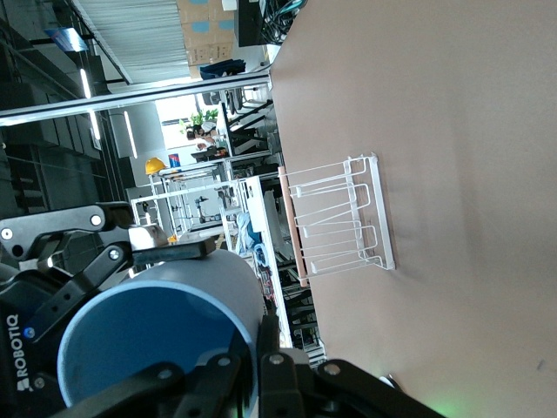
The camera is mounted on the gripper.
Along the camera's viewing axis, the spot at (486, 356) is 463 millimetres out.
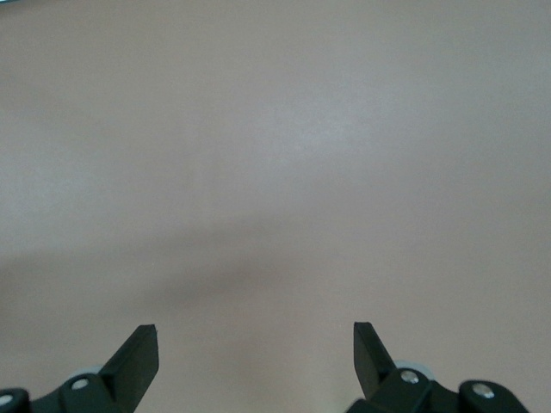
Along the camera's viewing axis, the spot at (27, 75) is 597 millimetres out.
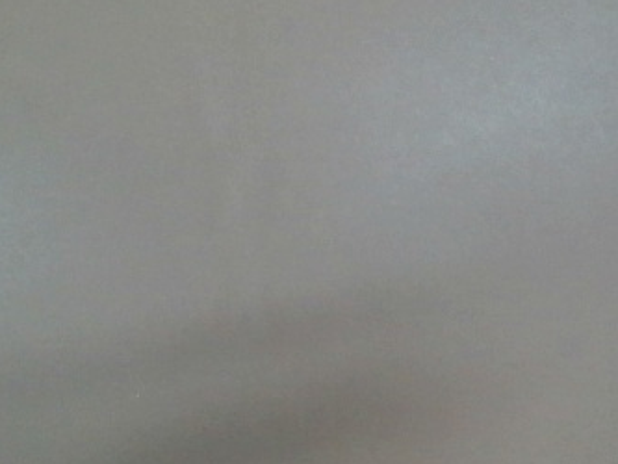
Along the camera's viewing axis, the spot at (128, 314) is 657 millimetres out.
